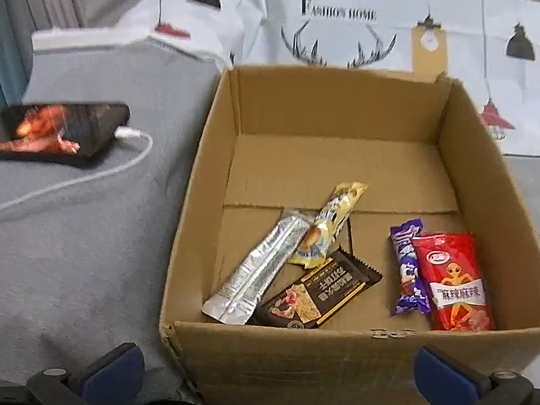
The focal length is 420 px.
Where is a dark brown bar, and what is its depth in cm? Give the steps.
Position in the image: (319, 290)
Edge pixels: (299, 277), (329, 319)
Apparent size = √((329 - 299)² + (319 - 277)²) = 52 px
Actual size ≈ 4.7 cm
Distance = focal length × actual size / apparent size = 420 × 4.7 / 52 = 38.0 cm
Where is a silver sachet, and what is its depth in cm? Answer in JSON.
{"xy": [260, 273], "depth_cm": 37.7}
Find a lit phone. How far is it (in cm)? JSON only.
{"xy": [50, 133], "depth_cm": 31.3}
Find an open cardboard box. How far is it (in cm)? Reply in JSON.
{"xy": [204, 186], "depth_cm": 36.7}
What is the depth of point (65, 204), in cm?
28.2
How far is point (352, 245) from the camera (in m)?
0.423
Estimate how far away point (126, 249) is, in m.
0.298
